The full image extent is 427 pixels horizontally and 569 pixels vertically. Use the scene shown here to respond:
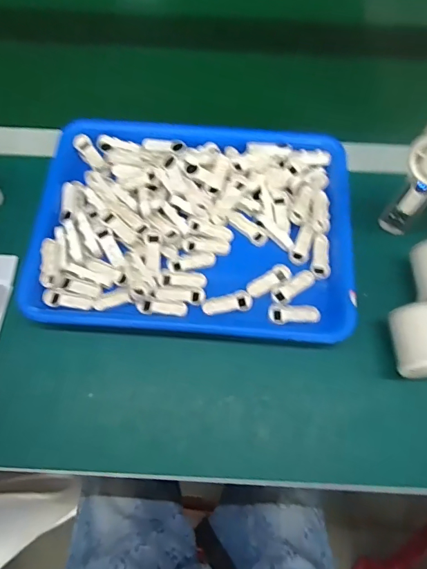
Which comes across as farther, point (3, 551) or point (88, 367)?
point (3, 551)

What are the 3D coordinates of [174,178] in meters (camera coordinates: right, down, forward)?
(-0.043, -0.118, 0.464)

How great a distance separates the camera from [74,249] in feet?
1.468

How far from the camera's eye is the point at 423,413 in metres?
0.399

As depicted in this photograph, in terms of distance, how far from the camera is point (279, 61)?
0.715 m

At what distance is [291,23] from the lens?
705 millimetres

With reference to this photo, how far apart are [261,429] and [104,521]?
11.20 inches

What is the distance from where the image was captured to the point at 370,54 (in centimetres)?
65.4

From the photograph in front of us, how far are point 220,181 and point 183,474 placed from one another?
0.308 meters

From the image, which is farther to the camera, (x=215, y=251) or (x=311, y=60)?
(x=311, y=60)

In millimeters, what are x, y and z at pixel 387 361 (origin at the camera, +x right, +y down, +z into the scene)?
(175, 77, 419)

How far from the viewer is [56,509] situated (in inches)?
27.44

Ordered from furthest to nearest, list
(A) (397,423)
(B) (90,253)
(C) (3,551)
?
(C) (3,551) → (B) (90,253) → (A) (397,423)

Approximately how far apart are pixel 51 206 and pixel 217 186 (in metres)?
0.186

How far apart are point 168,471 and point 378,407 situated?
0.689ft

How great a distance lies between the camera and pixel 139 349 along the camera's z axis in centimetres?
43.3

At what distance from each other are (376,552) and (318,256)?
82.2 centimetres

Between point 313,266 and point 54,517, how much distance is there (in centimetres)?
60.7

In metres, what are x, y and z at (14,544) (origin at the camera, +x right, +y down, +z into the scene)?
(-0.307, 0.401, 0.643)

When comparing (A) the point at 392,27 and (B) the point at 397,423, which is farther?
(A) the point at 392,27

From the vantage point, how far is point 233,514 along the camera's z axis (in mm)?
571

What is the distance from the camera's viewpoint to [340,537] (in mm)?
959

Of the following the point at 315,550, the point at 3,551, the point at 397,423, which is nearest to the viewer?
the point at 397,423
